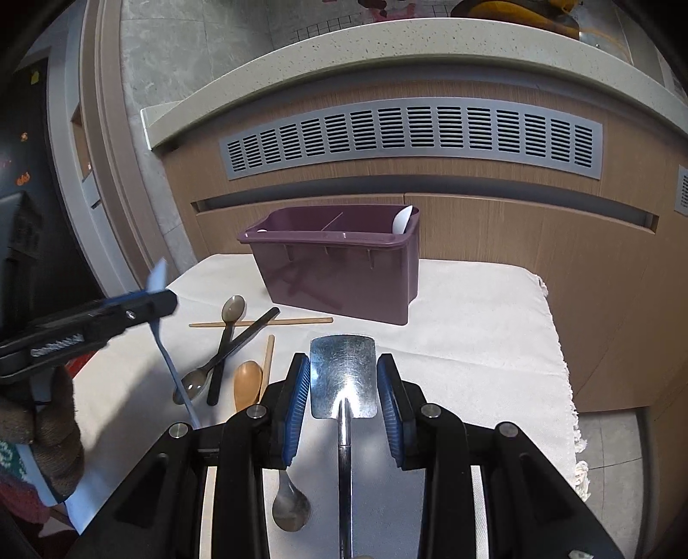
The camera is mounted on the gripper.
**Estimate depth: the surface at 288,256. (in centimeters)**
~27.3 cm

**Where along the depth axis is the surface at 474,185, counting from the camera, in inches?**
~11.6 in

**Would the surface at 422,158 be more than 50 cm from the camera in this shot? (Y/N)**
N

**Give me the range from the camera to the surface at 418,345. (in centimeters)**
~24.4 cm

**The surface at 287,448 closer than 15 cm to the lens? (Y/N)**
Y

